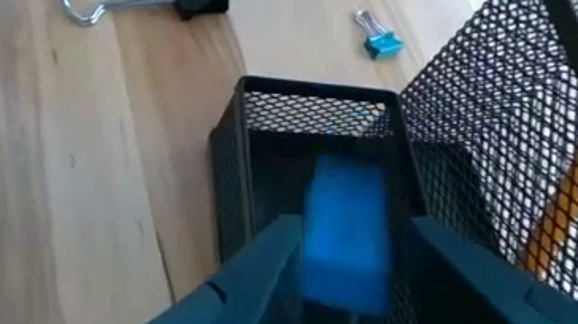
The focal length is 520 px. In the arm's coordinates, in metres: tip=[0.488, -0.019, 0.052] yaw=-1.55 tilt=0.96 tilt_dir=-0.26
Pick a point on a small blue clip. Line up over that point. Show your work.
Small blue clip: pixel (383, 43)
Where the gripper would land: (278, 303)
Error right in the picture ≈ 0.040 m
Error up in the picture ≈ 0.113 m
Picture right, in the arm's axes = (cos(yaw), sin(yaw)) = (cos(-1.55), sin(-1.55)) = (0.021, -1.000)
Picture up, in the arm's axes = (-sin(yaw), cos(yaw)) = (1.000, 0.021)
Move = error right × picture right + error up × picture up = 0.040 × (0.021, -1.000) + 0.113 × (1.000, 0.021) = (0.114, -0.038) m
Target = tip + move = (0.488, -0.019) + (0.114, -0.038) = (0.602, -0.057) m
Length of the move = √(0.114² + (-0.038)²) = 0.120 m
Lined up before moving (within 0.02 m)? 0.120 ≥ 0.02, so no
